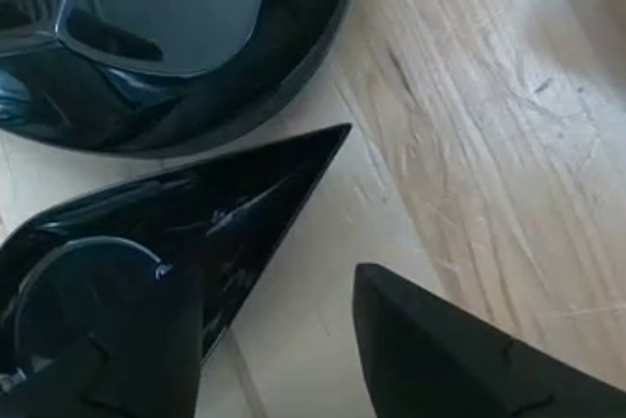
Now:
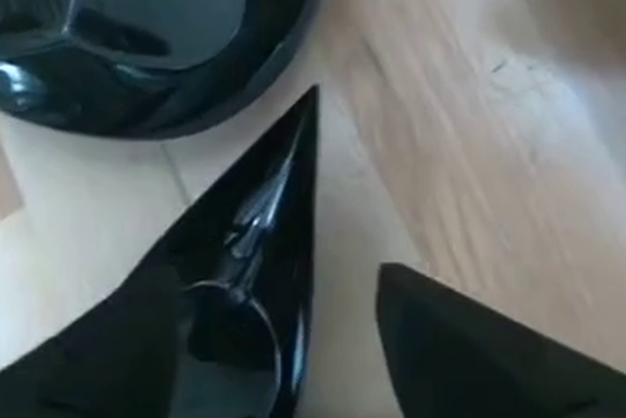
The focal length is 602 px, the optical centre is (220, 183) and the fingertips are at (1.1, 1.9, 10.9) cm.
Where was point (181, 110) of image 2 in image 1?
[184, 125]
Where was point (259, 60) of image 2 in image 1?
[279, 71]
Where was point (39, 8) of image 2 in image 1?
[26, 4]
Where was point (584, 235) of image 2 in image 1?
out of view
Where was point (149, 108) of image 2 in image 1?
[148, 122]
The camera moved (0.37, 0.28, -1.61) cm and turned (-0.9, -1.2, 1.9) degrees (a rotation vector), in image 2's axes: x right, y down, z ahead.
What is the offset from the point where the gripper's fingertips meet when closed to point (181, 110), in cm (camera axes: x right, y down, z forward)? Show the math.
In image 1: (184, 125)
Lens distortion: small
With the camera's turn undone = (184, 125) rotated by (0.9, 1.2, -1.9) degrees = (195, 117)
Disparity in x = 195 - 181 = 14 px
Pixels from centre = 195 - 220 = -25 px
Depth = (focal length * move right - pixels from centre * move ahead) / disparity = (602 * 0.37 - (-25) * (-1.61)) / 14 = (222.74 - 40.25) / 14 = 182.49 / 14 = 13.0 cm
Right of the camera = (x - centre x) * depth / focal length = (181 - 220) * 13.0 / 602 = -0.8 cm
Down from the camera = (y - centre y) * depth / focal length = (110 - 183) * 13.0 / 602 = -1.6 cm
From the fingertips = (right, down, depth) - fingertips = (-0.8, -1.6, 13.0) - (1.1, 1.9, 10.9) = (-1.9, -3.5, 2.1) cm
Between the fingers? no
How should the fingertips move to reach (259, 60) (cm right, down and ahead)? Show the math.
In image 1: (279, 71)
Lens distortion: small
With the camera's turn undone = (279, 71) rotated by (0.9, 1.2, -1.9) degrees = (288, 59)
Disparity in x = 288 - 259 = 29 px
Pixels from centre = 288 - 220 = 68 px
Depth = (focal length * move right - pixels from centre * move ahead) / disparity = (602 * 0.37 - 68 * (-1.61)) / 29 = (222.74 - (-109.48)) / 29 = 332.22 / 29 = 11.5 cm
Right of the camera = (x - centre x) * depth / focal length = (259 - 220) * 11.5 / 602 = 0.7 cm
Down from the camera = (y - centre y) * depth / focal length = (60 - 183) * 11.5 / 602 = -2.3 cm
From the fingertips = (right, down, depth) - fingertips = (0.7, -2.3, 11.5) - (1.1, 1.9, 10.9) = (-0.4, -4.2, 0.6) cm
Between the fingers? no
